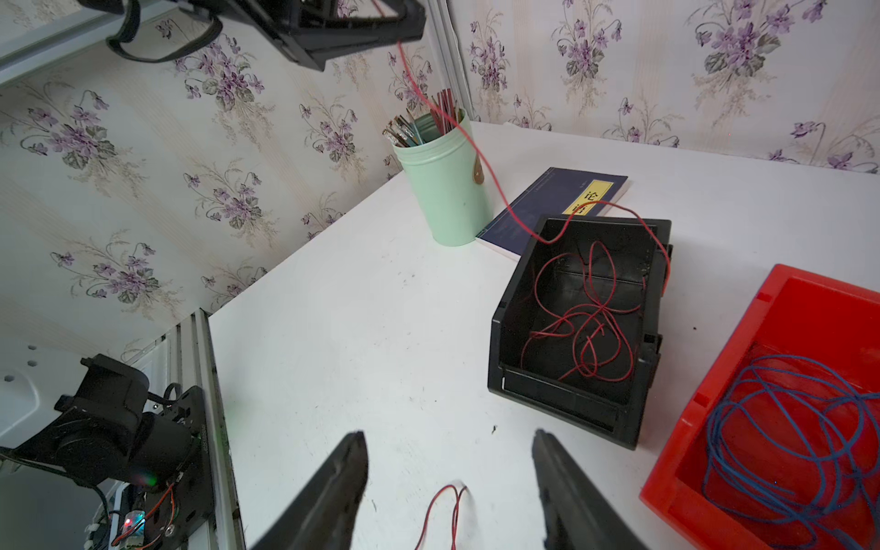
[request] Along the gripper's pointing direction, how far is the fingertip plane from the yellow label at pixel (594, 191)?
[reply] 37.9 centimeters
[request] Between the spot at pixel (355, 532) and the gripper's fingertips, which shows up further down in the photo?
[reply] the spot at pixel (355, 532)
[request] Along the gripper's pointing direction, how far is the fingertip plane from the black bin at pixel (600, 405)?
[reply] 10.7 centimeters
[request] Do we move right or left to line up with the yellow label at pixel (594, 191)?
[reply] right
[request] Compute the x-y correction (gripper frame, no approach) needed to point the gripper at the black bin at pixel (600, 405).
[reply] right: 11.9 centimeters; down: 10.2 centimeters
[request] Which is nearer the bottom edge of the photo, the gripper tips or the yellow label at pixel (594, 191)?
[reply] the gripper tips
